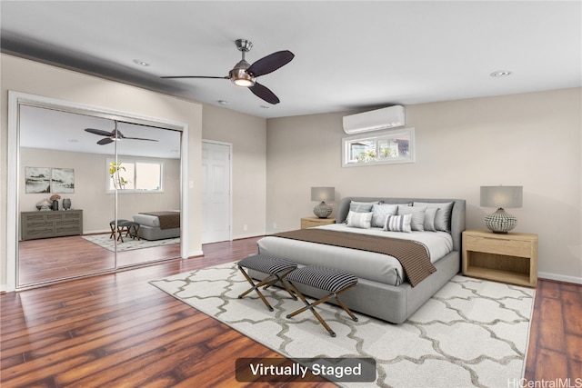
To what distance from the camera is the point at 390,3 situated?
7.85 feet

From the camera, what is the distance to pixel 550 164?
158 inches

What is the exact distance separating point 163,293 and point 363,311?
2.17m

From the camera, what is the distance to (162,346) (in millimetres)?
2184

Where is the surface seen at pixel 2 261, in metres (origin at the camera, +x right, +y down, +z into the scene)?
(-3.14, 0.73, 3.21)

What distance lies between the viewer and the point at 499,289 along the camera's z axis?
3525mm

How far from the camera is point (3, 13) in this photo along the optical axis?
8.73 ft

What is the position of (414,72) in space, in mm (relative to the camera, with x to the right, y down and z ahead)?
(1571, -1554, 3768)

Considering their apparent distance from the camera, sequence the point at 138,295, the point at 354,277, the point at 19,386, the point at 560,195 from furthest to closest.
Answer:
the point at 560,195, the point at 138,295, the point at 354,277, the point at 19,386

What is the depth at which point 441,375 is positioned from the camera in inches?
73.4

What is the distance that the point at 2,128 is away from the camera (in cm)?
318

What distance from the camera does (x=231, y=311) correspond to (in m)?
2.82

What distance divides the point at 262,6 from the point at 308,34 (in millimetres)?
604

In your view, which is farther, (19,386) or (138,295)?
(138,295)

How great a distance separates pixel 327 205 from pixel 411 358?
155 inches

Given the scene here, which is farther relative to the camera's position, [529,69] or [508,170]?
[508,170]

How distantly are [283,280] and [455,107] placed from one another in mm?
3965

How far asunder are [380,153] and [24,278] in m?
5.52

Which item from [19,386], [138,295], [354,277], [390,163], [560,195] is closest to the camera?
[19,386]

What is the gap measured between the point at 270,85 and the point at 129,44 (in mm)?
1900

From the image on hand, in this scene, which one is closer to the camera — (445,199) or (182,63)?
(182,63)

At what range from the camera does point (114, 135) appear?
13.5ft

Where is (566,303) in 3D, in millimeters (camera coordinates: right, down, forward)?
(2883, 1149, 3086)
